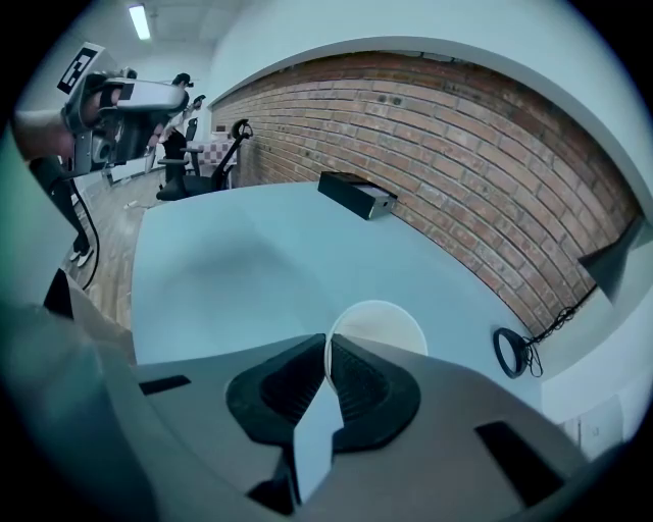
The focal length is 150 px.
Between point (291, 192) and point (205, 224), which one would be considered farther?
point (291, 192)

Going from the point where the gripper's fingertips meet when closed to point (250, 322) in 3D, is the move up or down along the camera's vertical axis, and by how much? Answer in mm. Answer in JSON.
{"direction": "down", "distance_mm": 35}

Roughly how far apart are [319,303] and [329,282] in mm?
48

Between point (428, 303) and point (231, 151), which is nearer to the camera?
point (428, 303)

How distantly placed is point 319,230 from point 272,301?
0.745ft

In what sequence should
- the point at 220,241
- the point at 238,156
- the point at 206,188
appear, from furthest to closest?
the point at 238,156 → the point at 206,188 → the point at 220,241

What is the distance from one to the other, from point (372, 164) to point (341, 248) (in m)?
0.489

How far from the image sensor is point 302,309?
0.235 m

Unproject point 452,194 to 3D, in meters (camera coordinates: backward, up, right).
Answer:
(-0.438, 0.242, 0.430)

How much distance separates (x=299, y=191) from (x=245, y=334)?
0.529 metres

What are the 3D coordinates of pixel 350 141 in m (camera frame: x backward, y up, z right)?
(-0.622, 0.581, 0.090)

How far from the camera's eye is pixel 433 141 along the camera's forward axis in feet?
1.333

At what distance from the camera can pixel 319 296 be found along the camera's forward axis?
0.260m

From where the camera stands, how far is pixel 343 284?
29.0cm

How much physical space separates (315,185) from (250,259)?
0.512 m

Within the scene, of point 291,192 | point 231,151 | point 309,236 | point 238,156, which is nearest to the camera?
point 309,236

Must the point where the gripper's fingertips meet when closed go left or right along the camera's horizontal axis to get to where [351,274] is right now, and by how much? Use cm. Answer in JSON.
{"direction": "right", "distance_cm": 4.8}

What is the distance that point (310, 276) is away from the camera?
0.285m

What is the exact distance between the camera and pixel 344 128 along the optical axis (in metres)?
0.613

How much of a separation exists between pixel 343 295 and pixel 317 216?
0.268 m

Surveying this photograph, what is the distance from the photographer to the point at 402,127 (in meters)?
0.454

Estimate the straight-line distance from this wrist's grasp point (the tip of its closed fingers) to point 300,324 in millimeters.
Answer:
124

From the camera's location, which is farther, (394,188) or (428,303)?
(394,188)

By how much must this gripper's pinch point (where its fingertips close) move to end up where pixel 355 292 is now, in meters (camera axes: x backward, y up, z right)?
(-0.179, -0.004, 0.052)

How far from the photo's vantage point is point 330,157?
73.3cm

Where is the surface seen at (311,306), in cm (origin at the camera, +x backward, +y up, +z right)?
(-24.3, -7.2, -3.3)

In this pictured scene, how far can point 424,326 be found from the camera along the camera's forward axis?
0.861 ft
